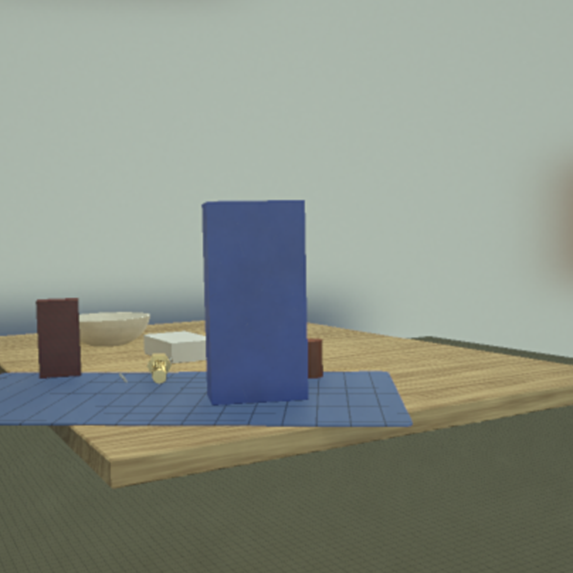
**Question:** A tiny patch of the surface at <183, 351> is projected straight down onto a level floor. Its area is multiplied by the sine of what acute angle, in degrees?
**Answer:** 0 deg

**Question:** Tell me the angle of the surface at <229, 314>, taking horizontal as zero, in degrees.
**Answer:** 90 deg

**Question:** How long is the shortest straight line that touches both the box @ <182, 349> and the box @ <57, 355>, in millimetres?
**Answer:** 149 millimetres

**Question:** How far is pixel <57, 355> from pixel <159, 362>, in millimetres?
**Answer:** 158 millimetres

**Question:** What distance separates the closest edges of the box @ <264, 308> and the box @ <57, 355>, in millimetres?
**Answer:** 252 millimetres

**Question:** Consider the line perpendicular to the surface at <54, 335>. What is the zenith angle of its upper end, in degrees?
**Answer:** 90 deg

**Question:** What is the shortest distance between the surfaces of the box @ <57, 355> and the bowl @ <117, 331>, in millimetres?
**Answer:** 243 millimetres

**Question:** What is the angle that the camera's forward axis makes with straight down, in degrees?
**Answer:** 86 deg

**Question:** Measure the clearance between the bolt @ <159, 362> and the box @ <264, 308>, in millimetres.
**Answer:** 81 millimetres

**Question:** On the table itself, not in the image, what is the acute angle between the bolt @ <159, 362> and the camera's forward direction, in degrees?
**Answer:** 10 deg

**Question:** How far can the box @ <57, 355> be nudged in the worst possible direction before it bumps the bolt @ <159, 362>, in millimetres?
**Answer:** 98 millimetres

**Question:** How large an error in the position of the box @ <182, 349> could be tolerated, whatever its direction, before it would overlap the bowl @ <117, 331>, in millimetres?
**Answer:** 84 millimetres

